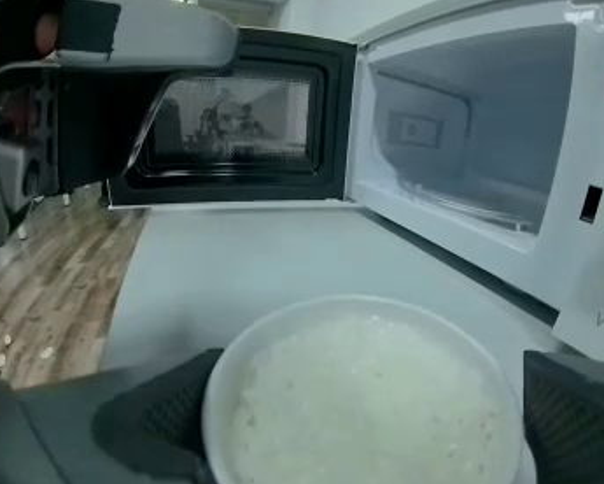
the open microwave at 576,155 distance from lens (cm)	10
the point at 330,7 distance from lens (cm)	152
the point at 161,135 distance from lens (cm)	34
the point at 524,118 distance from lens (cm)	31
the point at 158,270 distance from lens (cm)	23
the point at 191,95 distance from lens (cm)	33
